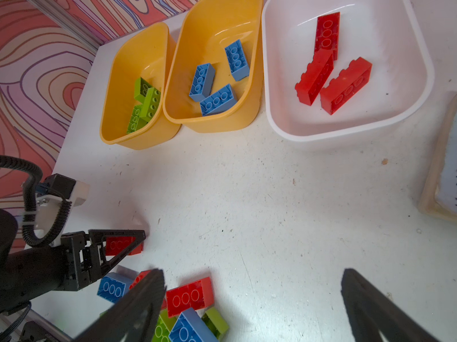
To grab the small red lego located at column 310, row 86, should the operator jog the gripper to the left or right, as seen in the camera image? right
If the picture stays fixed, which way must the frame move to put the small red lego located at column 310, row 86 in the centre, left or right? right
